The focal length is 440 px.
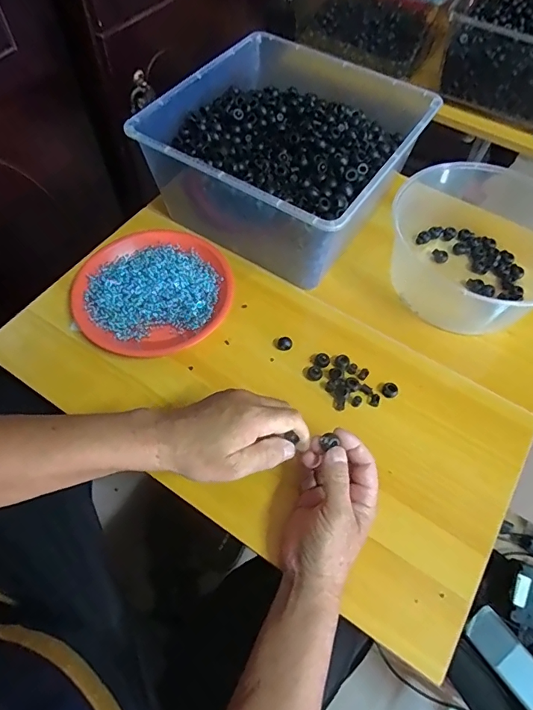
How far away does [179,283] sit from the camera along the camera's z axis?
1.821 ft

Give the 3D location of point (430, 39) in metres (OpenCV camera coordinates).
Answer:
(0.313, -0.602, 0.849)

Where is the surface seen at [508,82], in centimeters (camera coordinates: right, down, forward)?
(41.6, -46.9, 76.4)

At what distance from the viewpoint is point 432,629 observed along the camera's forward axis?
402 millimetres

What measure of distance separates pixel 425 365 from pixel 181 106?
0.464m

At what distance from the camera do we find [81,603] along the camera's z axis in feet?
1.445

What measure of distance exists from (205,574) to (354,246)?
66.9cm

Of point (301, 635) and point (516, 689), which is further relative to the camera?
point (516, 689)

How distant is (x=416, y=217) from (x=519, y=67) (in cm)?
36.0

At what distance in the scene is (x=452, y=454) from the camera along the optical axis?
48.6 centimetres

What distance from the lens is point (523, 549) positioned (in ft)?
2.276

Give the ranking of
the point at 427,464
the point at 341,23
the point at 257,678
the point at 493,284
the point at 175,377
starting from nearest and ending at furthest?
the point at 257,678
the point at 427,464
the point at 175,377
the point at 493,284
the point at 341,23

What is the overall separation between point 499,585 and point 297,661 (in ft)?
1.485

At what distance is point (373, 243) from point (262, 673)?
506 millimetres

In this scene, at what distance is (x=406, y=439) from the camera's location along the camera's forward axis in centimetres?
49.4

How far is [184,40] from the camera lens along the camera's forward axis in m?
0.694

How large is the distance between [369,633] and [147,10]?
81.3 centimetres

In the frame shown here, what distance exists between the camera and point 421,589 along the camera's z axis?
16.58 inches

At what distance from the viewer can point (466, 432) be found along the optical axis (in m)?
0.497

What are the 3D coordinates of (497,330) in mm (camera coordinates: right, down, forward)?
(293, -31, 565)

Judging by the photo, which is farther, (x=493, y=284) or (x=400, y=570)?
(x=493, y=284)

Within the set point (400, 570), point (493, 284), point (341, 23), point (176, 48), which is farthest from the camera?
point (341, 23)

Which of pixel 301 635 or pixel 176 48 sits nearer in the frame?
pixel 301 635
